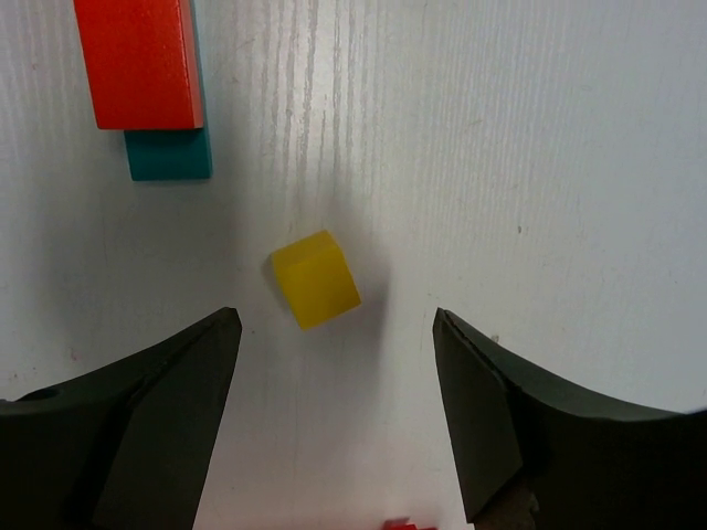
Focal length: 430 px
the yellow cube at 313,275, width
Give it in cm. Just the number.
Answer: 2.4
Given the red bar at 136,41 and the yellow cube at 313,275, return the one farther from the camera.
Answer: yellow cube
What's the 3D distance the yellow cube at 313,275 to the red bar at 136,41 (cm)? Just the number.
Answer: 8.4
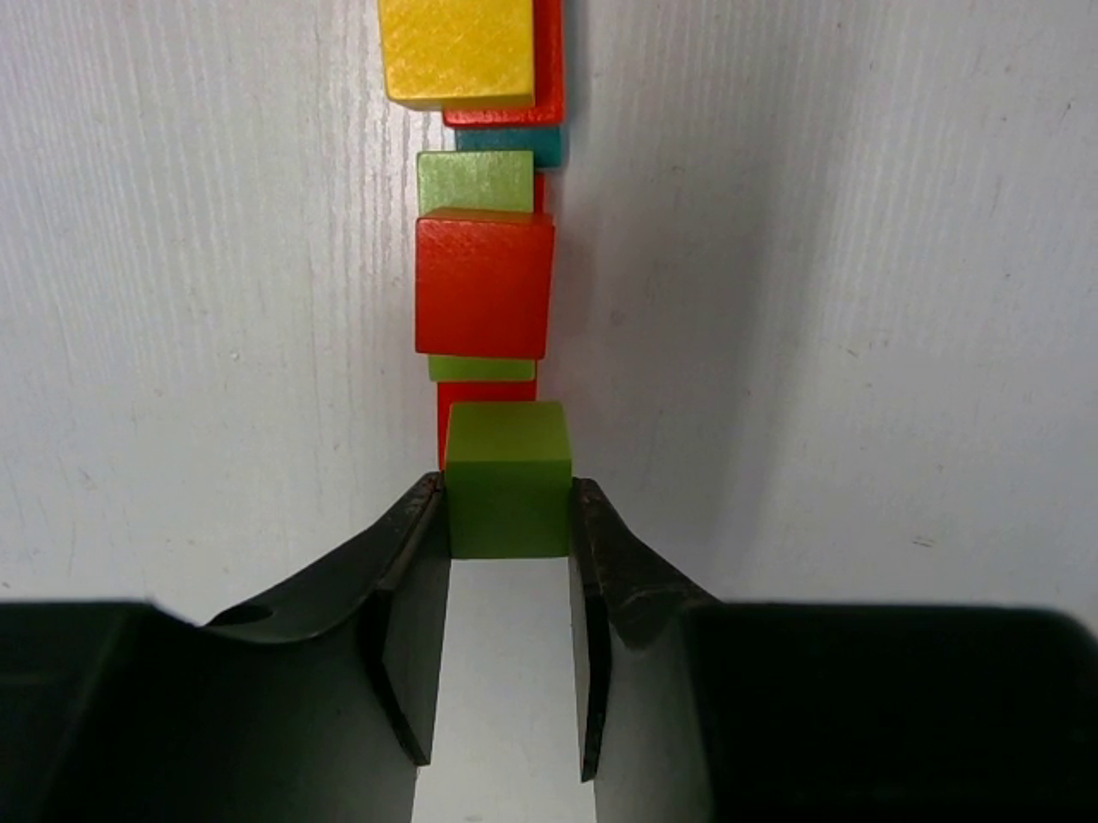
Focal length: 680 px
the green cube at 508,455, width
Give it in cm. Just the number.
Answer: 2.5
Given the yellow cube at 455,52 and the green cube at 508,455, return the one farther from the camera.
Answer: green cube
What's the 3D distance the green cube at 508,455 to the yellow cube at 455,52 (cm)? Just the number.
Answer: 7.2
